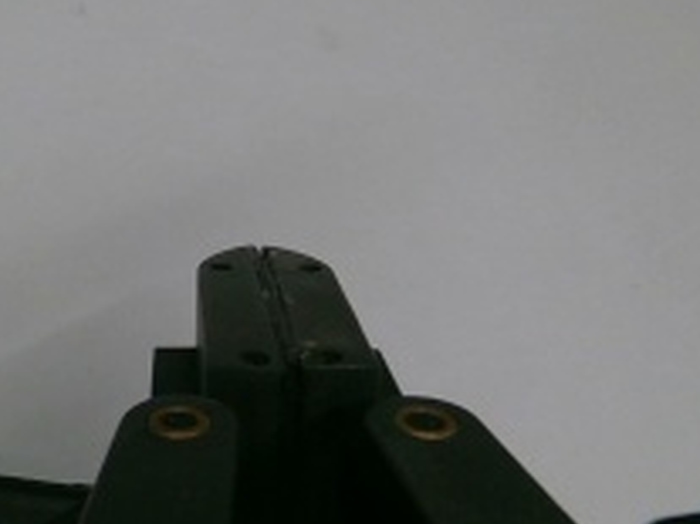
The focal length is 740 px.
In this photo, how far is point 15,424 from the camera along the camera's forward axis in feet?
0.405

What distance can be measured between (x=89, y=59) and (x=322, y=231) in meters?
0.070

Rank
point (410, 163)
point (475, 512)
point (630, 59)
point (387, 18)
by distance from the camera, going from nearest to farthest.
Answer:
point (475, 512) → point (410, 163) → point (387, 18) → point (630, 59)

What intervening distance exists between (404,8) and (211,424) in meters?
0.174

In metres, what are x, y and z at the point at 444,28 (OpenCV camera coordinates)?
(0.025, -0.065, 0.219)

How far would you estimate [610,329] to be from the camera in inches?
7.15

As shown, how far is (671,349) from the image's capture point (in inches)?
7.26

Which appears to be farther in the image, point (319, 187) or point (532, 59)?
point (532, 59)

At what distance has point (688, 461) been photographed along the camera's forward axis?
17.0cm

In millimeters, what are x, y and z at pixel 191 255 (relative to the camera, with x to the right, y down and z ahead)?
(-34, -2, 154)

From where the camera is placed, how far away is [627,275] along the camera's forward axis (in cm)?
19.2

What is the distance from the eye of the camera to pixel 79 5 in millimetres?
180

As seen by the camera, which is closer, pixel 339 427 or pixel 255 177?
pixel 339 427

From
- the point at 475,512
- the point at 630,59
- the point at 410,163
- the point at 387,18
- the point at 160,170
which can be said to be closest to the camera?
the point at 475,512

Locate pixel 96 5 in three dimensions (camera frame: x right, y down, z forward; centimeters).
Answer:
(-6.4, -6.5, 18.2)

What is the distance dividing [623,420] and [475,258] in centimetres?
4.7

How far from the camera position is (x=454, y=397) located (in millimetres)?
158

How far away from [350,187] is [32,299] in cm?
7.8

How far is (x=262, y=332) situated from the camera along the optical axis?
0.081 m

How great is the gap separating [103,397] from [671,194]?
15.7cm

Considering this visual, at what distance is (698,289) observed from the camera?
197mm

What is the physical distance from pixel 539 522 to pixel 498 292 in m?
0.115
